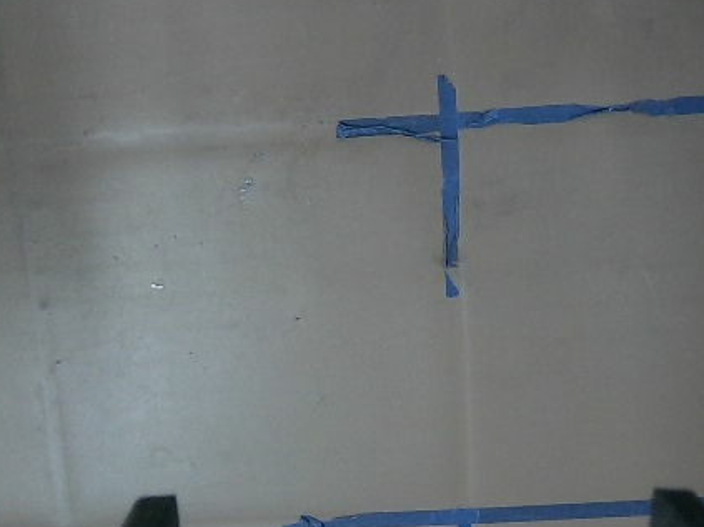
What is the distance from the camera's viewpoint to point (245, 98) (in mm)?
437

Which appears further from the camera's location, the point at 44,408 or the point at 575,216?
the point at 44,408

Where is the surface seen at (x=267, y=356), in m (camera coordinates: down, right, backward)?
(0.056, -0.051, -0.467)

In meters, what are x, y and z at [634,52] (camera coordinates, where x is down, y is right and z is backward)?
(-0.118, 0.158, -0.427)

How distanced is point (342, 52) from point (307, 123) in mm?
45

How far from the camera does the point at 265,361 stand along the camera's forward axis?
0.468 m

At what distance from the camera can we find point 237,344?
0.466m

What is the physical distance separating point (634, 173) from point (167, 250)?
0.899 feet

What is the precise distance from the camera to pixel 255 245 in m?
0.454

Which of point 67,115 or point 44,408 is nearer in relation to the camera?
point 67,115

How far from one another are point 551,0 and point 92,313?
32.1 cm

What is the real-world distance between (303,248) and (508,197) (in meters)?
0.122

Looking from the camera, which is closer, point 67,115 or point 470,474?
point 67,115

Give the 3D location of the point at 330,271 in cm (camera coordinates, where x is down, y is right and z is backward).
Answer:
(0.5, -1.3, -45.6)

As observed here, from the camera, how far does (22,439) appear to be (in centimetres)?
48.1

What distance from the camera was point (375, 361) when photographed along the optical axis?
0.466 m

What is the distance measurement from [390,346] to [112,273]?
0.170 meters

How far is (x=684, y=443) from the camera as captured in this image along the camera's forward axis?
0.470m

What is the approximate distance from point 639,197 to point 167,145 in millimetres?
273

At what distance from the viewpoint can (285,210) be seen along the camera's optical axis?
0.449 meters

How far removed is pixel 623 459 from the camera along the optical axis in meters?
0.474
